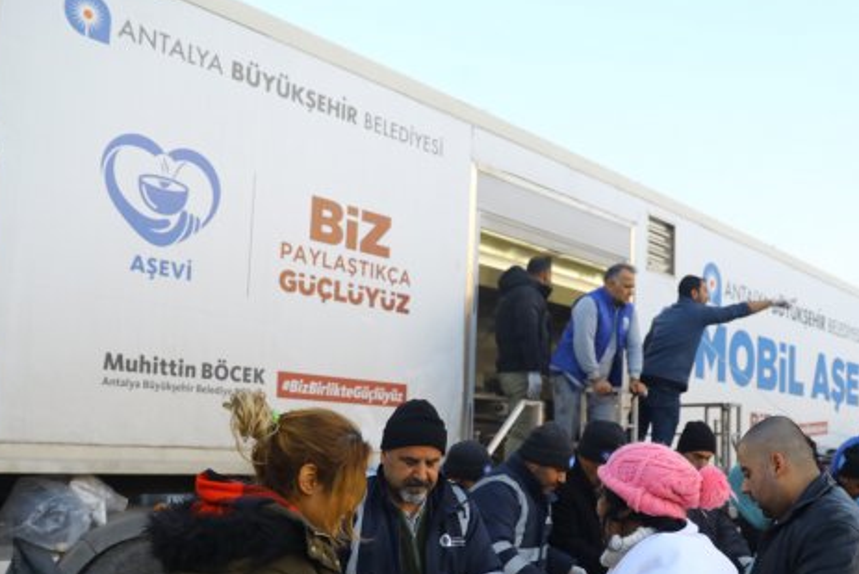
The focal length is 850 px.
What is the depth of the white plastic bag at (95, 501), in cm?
406.2
